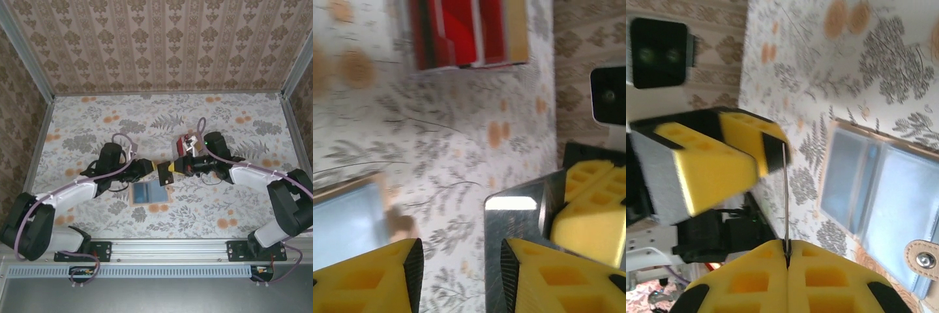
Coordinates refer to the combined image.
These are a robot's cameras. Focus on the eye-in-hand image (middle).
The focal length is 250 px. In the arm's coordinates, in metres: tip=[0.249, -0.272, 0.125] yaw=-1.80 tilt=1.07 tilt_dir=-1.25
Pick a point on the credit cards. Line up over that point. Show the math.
Credit cards: at (468, 32)
Spot straight below the gripper: (318, 219)
Gap right in the image ≈ 0.096 m
Gap up in the image ≈ 0.138 m
Image right, in the arm's axes = (cos(yaw), sin(yaw)) = (cos(-1.80), sin(-1.80)) = (-0.227, -0.974)
Image up, in the arm's axes = (-sin(yaw), cos(yaw)) = (0.974, -0.227)
Move = gap right × image right + gap up × image up = 0.096 × (-0.227, -0.974) + 0.138 × (0.974, -0.227) = (0.113, -0.125) m
Target = tip + move = (0.249, -0.272) + (0.113, -0.125) = (0.362, -0.397) m
Length of the move = √(0.113² + (-0.125)²) = 0.169 m
Lined up to begin with (within 0.02 m)? 0.169 ≥ 0.02, so no
